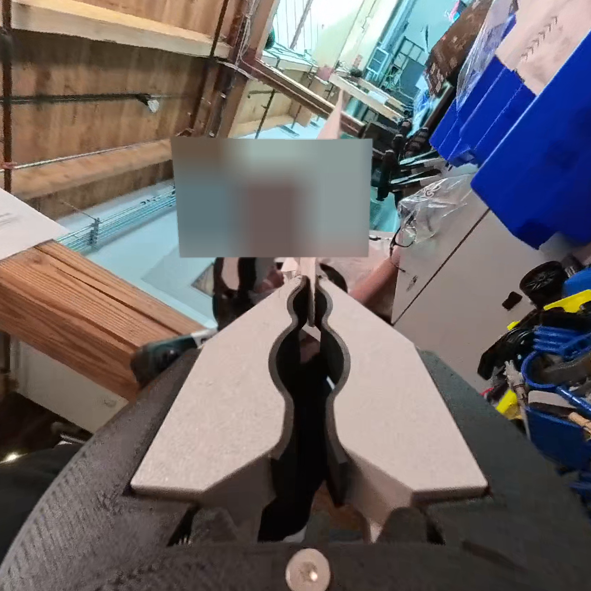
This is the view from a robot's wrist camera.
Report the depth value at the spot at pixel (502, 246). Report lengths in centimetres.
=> Maybe 41 cm.
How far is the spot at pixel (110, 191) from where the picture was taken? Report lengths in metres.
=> About 4.39 m from the camera.
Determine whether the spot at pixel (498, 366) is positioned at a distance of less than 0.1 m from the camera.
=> No
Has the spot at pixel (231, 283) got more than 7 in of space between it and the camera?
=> Yes
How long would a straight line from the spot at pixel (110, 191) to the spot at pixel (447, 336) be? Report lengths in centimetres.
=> That's roughly 470 cm.
